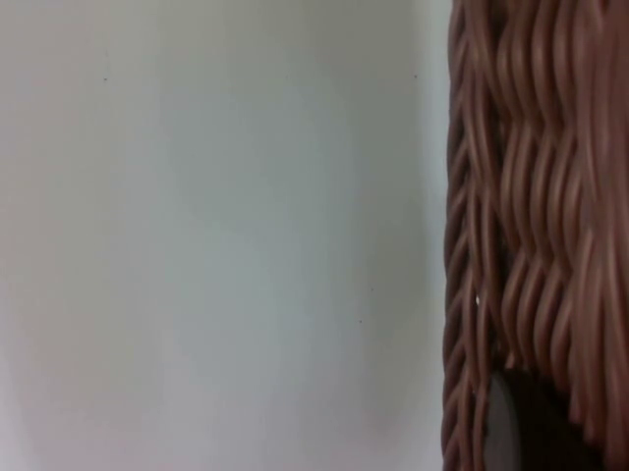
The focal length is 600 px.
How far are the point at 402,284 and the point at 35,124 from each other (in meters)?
0.191

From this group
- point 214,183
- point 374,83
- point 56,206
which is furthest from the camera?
point 374,83

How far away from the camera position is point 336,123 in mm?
293

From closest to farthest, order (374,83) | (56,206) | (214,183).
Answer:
1. (56,206)
2. (214,183)
3. (374,83)

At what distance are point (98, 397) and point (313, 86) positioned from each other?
167mm

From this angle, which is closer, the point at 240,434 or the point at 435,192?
the point at 240,434

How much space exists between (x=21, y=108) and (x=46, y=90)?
11 millimetres

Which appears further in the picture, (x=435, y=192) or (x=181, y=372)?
(x=435, y=192)

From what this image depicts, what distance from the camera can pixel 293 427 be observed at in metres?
0.299

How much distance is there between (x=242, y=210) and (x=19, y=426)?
124 millimetres

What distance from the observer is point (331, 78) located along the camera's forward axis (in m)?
0.288

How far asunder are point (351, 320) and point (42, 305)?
0.145 metres

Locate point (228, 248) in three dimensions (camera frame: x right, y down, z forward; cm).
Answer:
(-4.0, 0.1, 27.1)

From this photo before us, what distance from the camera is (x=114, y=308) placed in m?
0.248

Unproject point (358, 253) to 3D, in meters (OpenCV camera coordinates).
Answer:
(0.020, 0.004, 0.308)

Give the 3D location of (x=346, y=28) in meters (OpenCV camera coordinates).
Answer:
(0.013, -0.104, 0.289)

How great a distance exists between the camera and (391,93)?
307 mm

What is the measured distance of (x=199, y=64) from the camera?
25.5 cm

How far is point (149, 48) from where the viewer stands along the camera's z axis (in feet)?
0.801

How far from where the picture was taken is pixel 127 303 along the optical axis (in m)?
0.251

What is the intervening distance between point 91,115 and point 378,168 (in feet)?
0.458

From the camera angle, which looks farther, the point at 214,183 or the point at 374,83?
the point at 374,83

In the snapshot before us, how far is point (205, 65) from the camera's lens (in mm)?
256
